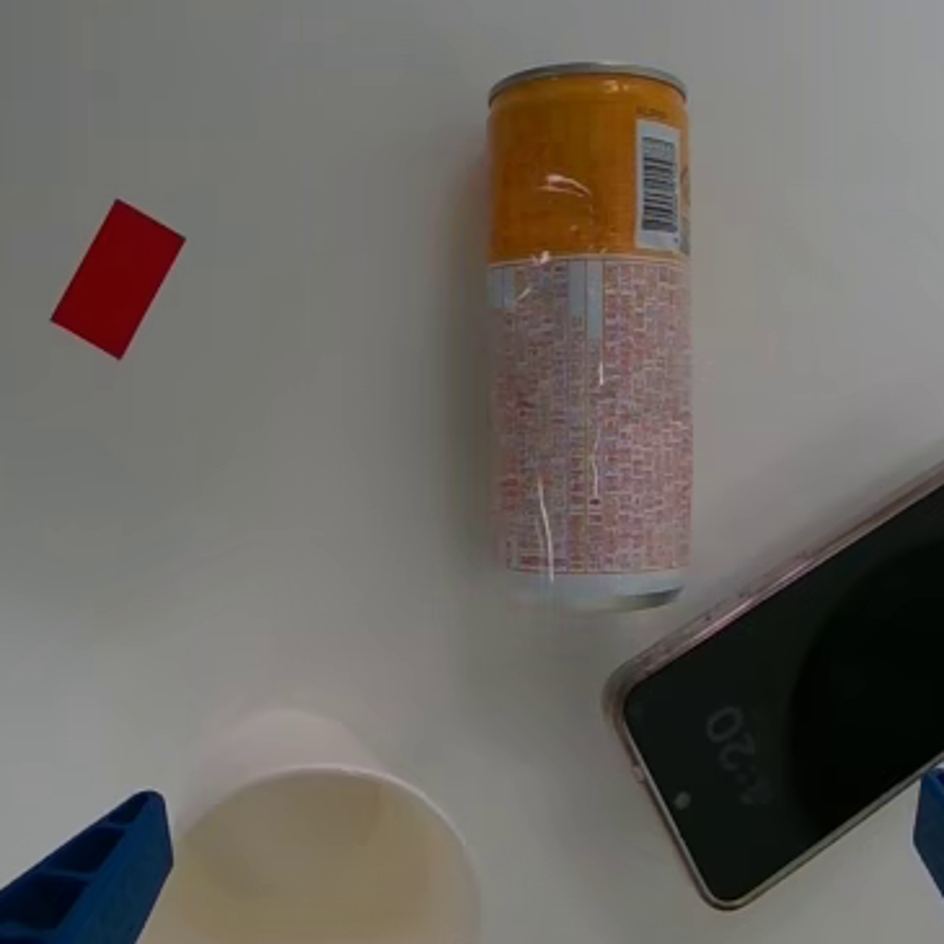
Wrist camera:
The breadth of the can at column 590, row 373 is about 5.1 cm.
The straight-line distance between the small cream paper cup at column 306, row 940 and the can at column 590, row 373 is 16.0 cm.
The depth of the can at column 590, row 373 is 24.7 cm.
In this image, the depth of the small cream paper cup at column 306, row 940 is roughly 25.8 cm.
